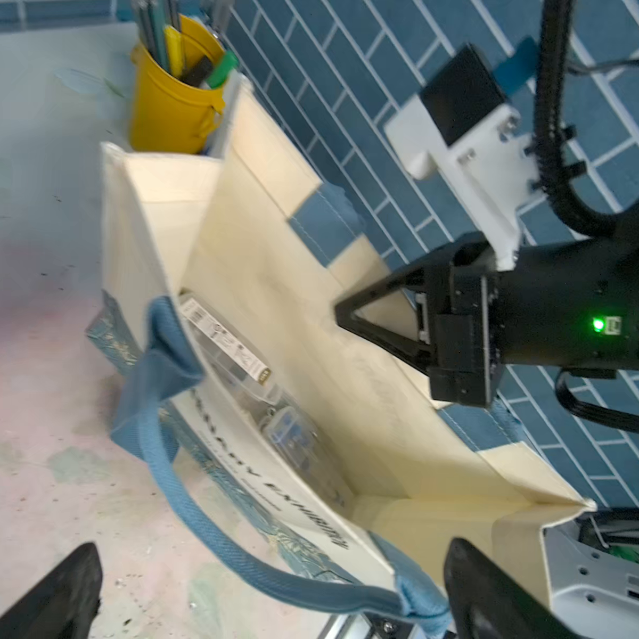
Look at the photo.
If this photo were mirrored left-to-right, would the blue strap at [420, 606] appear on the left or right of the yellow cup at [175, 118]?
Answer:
left
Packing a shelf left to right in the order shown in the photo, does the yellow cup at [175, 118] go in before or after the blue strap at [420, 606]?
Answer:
before
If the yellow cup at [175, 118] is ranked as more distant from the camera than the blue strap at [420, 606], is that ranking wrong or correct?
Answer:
correct
